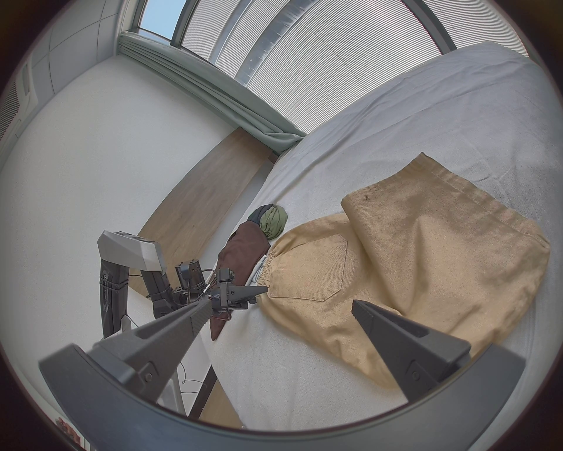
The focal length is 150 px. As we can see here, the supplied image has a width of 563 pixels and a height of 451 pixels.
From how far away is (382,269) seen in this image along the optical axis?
15.9 cm

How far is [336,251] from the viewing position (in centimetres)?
23.6

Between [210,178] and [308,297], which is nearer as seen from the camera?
[308,297]

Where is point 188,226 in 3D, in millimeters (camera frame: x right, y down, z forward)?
(-573, 6, 847)

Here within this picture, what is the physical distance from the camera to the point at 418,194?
6.82 inches

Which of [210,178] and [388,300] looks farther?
[210,178]

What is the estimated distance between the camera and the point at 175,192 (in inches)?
33.24

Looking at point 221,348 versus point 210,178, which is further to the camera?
point 210,178

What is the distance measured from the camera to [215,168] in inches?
40.37

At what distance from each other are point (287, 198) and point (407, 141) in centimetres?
43.9

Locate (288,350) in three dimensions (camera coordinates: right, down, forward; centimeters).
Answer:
(1.2, 20.5, 20.7)

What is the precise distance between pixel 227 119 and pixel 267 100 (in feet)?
1.35

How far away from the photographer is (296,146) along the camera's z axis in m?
1.10

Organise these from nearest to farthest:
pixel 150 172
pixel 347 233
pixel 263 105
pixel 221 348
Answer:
pixel 347 233, pixel 221 348, pixel 150 172, pixel 263 105

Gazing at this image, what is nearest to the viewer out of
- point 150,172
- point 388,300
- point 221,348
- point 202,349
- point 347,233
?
point 388,300

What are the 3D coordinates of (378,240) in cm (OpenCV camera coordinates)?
(12.7, 2.0, 17.8)

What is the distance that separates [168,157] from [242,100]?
2.350ft

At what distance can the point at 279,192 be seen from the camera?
0.70 meters

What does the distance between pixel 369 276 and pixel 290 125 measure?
1.26 metres

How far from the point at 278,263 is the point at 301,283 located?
94mm

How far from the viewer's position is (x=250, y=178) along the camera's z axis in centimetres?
116.5

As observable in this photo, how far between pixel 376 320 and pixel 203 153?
1.31 meters

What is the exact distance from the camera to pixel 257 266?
1.436 ft
